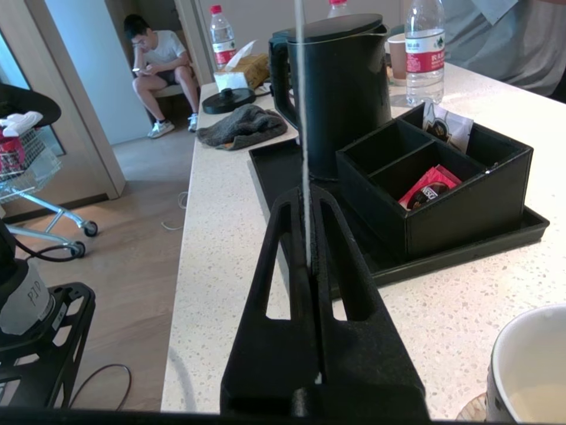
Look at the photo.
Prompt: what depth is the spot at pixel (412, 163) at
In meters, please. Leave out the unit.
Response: 0.386

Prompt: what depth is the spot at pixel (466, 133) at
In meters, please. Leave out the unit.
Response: 0.373

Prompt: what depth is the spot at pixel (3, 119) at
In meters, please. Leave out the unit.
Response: 1.632

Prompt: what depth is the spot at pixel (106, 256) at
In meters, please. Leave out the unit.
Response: 2.003

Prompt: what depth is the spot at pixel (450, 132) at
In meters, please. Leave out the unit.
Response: 0.393

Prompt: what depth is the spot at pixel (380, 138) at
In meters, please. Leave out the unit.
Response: 0.458

